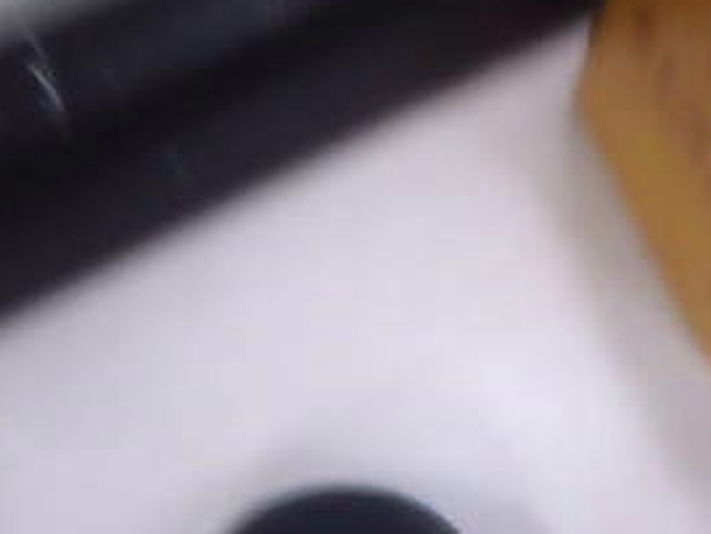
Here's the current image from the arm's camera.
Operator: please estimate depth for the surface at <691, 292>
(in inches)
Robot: Around 9.4 in.
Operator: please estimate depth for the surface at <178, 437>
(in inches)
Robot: Around 9.8 in.
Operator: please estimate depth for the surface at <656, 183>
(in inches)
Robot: Around 9.2 in.
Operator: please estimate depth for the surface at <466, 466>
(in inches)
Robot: Around 9.7 in.
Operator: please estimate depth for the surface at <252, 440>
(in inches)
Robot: Around 9.8 in.
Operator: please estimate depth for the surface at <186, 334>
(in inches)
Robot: Around 10.1 in.
